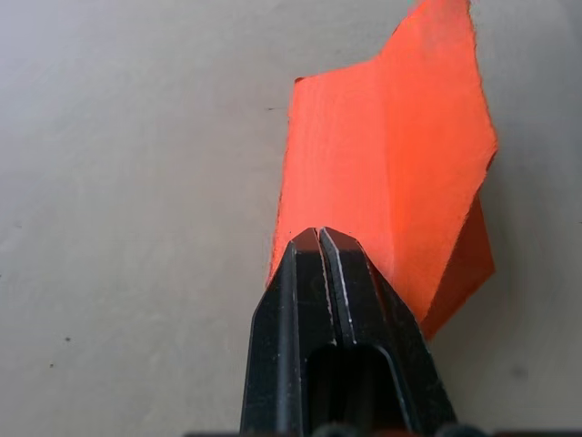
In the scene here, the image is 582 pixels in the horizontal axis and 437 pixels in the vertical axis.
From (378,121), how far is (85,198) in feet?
0.328

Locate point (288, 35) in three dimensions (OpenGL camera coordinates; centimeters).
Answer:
(-0.1, 8.5, -16.6)

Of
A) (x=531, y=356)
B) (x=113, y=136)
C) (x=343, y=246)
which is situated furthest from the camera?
(x=113, y=136)

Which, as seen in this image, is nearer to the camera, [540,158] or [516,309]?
[516,309]

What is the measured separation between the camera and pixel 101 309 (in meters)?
0.099

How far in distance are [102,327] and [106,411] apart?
0.021 m

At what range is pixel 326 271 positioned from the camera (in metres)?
0.071

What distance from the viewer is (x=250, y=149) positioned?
132mm

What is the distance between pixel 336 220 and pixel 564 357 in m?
0.075

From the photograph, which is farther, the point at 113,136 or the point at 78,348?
the point at 113,136

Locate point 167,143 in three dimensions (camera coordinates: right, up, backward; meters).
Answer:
(-0.045, 0.027, -0.130)

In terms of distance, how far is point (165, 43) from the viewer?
159 millimetres

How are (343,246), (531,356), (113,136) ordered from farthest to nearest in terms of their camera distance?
(113,136), (531,356), (343,246)

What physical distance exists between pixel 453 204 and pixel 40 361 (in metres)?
0.110

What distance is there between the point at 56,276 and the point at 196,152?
5.9 cm

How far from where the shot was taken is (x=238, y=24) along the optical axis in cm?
16.8

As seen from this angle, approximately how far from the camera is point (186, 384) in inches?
3.55

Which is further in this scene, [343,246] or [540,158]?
[540,158]

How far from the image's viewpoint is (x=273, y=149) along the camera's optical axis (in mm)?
134

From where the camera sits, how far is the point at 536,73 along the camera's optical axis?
166 millimetres

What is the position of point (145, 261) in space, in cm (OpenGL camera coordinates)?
(-4.3, -1.3, -10.6)

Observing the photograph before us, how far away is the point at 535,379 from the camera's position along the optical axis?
96 mm

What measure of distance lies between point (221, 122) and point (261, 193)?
0.116 feet
